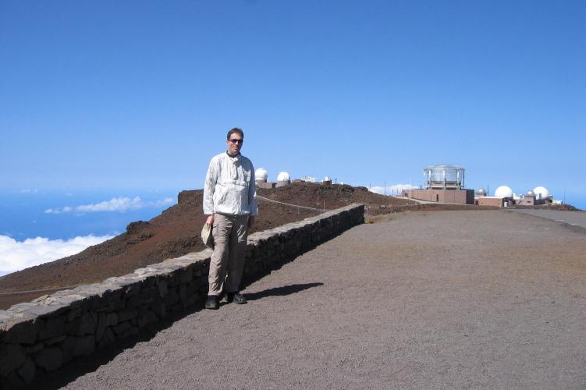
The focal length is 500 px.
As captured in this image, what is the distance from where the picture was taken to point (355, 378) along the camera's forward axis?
11.9 ft

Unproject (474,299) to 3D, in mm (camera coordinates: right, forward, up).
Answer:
(2150, 5953, -1241)

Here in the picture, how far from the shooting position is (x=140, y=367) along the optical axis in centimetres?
389

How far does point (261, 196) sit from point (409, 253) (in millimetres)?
23293

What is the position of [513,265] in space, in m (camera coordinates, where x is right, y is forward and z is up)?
(3.61, 8.27, -1.16)

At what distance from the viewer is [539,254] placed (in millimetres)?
9352

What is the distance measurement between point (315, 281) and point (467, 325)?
2.76 m

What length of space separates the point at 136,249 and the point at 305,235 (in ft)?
37.7

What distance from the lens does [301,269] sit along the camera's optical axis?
27.3ft

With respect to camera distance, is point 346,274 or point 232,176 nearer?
point 232,176

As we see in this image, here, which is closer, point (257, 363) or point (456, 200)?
point (257, 363)

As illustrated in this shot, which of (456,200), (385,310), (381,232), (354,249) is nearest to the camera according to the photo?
(385,310)

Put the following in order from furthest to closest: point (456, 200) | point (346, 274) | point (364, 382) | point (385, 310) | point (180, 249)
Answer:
1. point (456, 200)
2. point (180, 249)
3. point (346, 274)
4. point (385, 310)
5. point (364, 382)

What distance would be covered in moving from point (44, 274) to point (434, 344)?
17914 millimetres

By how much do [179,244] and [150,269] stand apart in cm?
1404

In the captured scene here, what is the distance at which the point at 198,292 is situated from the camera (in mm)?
5988

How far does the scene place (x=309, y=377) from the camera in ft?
12.0

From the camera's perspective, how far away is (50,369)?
3.68 m

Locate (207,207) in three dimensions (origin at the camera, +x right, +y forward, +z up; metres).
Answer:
(-0.95, 5.58, -0.14)

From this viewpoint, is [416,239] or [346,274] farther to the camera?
[416,239]

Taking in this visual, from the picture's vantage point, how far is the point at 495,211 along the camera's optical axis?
2147cm

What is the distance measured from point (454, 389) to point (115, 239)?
2210 centimetres

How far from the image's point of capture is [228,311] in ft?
18.0
